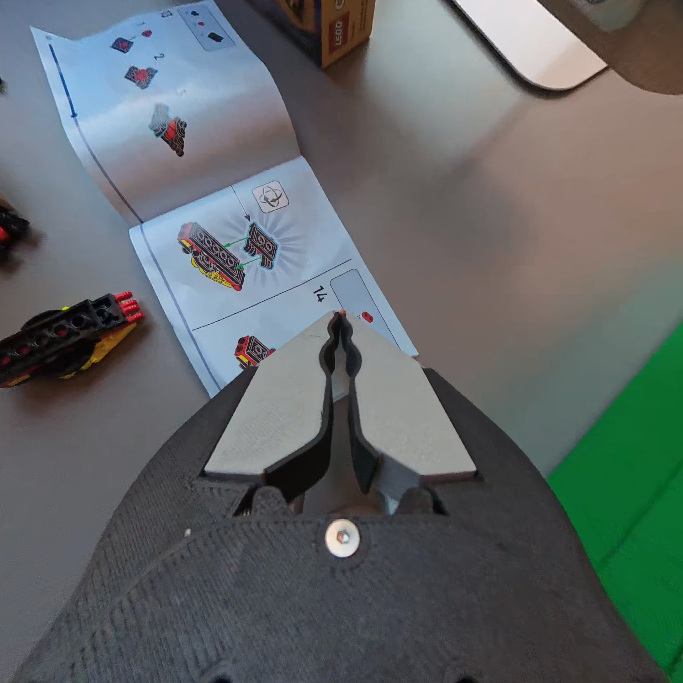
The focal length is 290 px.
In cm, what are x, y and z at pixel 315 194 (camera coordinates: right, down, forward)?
(-1.5, -8.4, 16.3)

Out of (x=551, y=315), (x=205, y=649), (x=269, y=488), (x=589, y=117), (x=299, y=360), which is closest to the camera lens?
(x=205, y=649)

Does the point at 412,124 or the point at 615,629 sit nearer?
the point at 615,629

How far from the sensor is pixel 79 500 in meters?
0.133

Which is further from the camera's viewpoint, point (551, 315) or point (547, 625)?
point (551, 315)

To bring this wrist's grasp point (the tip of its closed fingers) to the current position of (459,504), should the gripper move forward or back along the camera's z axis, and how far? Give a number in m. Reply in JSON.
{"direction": "back", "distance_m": 0.094}

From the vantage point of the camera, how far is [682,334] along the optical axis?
0.516 feet

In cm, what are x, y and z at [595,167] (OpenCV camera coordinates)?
(16.1, -11.0, 18.1)

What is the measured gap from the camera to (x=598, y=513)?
108 mm

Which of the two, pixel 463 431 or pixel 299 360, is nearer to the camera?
pixel 463 431

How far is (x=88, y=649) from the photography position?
3.8 centimetres

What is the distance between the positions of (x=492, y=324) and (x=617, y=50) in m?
0.130

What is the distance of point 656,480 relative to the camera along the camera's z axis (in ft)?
0.336

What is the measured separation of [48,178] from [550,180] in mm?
291

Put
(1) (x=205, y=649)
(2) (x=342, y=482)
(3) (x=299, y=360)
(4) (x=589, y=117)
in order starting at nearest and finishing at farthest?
(1) (x=205, y=649) < (3) (x=299, y=360) < (2) (x=342, y=482) < (4) (x=589, y=117)

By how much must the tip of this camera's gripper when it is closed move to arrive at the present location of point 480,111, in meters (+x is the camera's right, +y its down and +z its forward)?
(0.089, -0.133, 0.030)

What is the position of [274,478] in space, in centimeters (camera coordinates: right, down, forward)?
(-1.5, 3.1, 6.4)

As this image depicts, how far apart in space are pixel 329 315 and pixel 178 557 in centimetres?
9.8

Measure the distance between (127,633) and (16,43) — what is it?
299 millimetres

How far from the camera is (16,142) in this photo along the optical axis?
159 millimetres

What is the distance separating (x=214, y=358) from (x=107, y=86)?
0.152m

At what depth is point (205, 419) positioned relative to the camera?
0.077 meters

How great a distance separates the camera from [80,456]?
0.447 ft

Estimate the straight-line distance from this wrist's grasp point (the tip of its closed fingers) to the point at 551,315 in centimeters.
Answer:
12.1

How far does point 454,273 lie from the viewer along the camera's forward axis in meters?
0.164

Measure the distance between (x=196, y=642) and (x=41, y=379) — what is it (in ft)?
0.540

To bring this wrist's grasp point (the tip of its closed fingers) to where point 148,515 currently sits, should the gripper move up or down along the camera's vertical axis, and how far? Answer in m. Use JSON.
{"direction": "down", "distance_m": 0.048}
